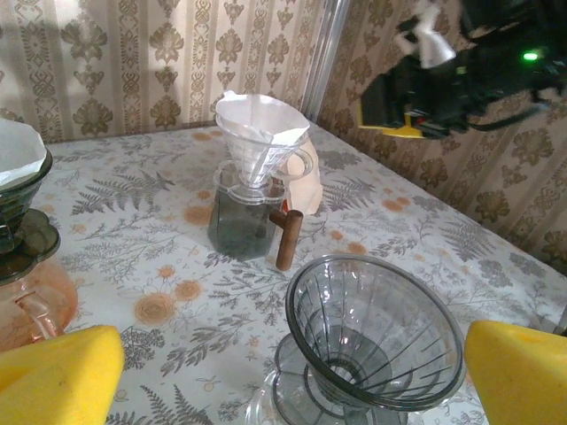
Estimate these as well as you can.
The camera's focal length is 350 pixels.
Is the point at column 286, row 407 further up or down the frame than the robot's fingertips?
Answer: down
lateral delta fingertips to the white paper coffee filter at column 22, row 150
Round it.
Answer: left 8 in
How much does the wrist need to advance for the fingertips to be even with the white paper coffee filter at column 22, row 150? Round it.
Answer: 7 in
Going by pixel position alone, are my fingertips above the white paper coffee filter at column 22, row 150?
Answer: no
